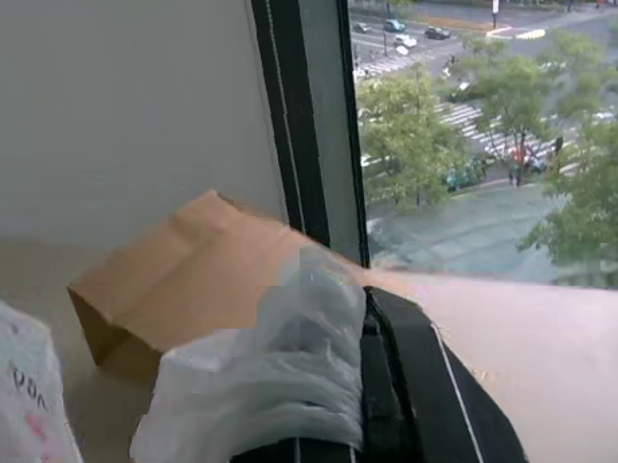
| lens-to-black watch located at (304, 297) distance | Black watch not visible. |
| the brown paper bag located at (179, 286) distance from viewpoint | 404mm. |
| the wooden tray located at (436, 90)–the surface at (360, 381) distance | Not in this picture. |
